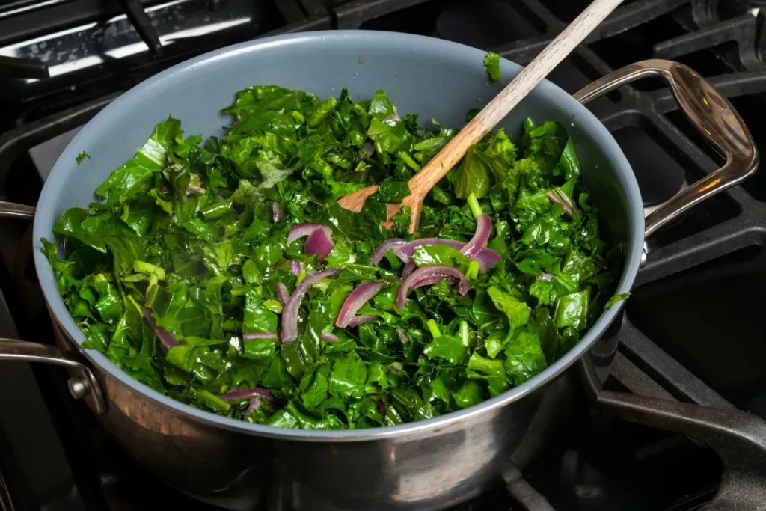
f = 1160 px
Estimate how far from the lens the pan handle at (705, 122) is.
Roughly 54.3 cm
